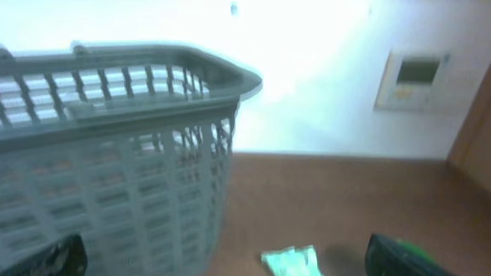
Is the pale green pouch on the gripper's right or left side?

right

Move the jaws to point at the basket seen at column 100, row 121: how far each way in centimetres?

left 9 centimeters; up 1 centimeter

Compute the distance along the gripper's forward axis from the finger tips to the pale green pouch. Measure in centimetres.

around 20 centimeters

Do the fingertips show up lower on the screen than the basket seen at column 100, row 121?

yes

